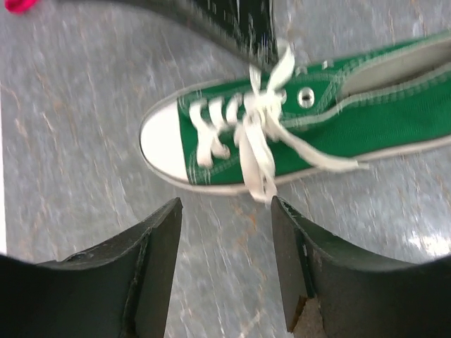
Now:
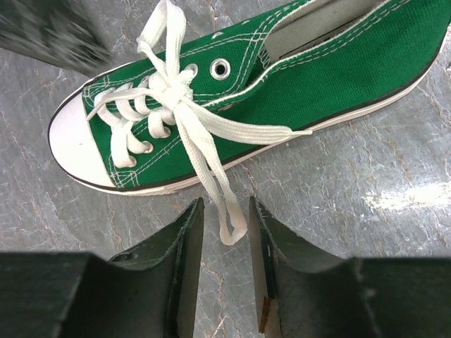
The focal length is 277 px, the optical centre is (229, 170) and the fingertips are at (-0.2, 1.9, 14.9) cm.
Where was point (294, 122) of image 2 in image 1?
[355, 149]
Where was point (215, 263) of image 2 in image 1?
[261, 260]
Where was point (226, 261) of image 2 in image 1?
[271, 260]
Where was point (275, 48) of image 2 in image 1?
[353, 86]
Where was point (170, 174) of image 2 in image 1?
[238, 178]
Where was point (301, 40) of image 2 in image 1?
[374, 83]
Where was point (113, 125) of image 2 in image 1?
[201, 129]
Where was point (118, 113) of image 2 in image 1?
[208, 120]
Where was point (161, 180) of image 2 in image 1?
[229, 182]
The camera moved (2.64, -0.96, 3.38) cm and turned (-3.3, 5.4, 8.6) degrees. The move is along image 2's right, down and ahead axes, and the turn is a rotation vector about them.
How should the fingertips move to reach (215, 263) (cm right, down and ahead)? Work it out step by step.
Same point in image 1: (261, 260)
Lens distortion: small
Corrected for the turn = (261, 260) rotated by (3.3, -5.4, -8.6) degrees = (246, 238)
Disparity in x = 246 - 215 = 31 px
Pixels from centre = 246 - 229 = 17 px
Depth = (focal length * move right - pixels from centre * move ahead) / disparity = (277 * 2.64 - 17 * 3.38) / 31 = (731.28 - 57.46) / 31 = 673.82 / 31 = 21.7 cm
Right of the camera = (x - centre x) * depth / focal length = (215 - 229) * 21.7 / 277 = -1.1 cm
Down from the camera = (y - centre y) * depth / focal length = (263 - 170) * 21.7 / 277 = 7.3 cm
Offset = (right, down, depth) - fingertips = (-1.1, 7.3, 21.7) - (-0.2, 1.9, 14.9) = (-0.9, 5.4, 6.8) cm
Is that point where the fingertips would close? no
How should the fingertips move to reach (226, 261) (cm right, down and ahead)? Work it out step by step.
Same point in image 1: (271, 260)
Lens distortion: small
Corrected for the turn = (271, 260) rotated by (3.3, -5.4, -8.6) degrees = (256, 237)
Disparity in x = 256 - 226 = 30 px
Pixels from centre = 256 - 229 = 27 px
Depth = (focal length * move right - pixels from centre * move ahead) / disparity = (277 * 2.64 - 27 * 3.38) / 30 = (731.28 - 91.26) / 30 = 640.02 / 30 = 21.3 cm
Right of the camera = (x - centre x) * depth / focal length = (226 - 229) * 21.3 / 277 = -0.2 cm
Down from the camera = (y - centre y) * depth / focal length = (261 - 170) * 21.3 / 277 = 7.0 cm
Offset = (right, down, depth) - fingertips = (-0.2, 7.0, 21.3) - (-0.2, 1.9, 14.9) = (0.0, 5.1, 6.4) cm
Is that point where the fingertips would close? no
